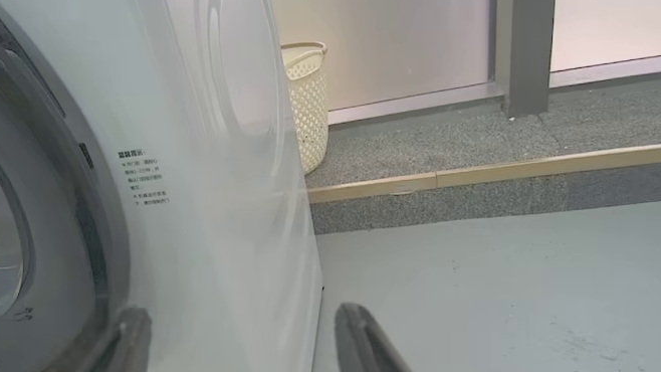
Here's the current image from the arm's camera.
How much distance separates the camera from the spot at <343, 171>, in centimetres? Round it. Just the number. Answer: 116
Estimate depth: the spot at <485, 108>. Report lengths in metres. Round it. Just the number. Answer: 1.34
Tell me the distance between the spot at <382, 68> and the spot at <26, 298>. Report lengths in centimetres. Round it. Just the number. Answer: 108
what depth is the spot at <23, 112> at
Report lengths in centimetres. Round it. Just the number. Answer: 32
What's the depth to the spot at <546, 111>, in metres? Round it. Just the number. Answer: 1.27
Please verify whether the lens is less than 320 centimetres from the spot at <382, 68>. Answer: yes
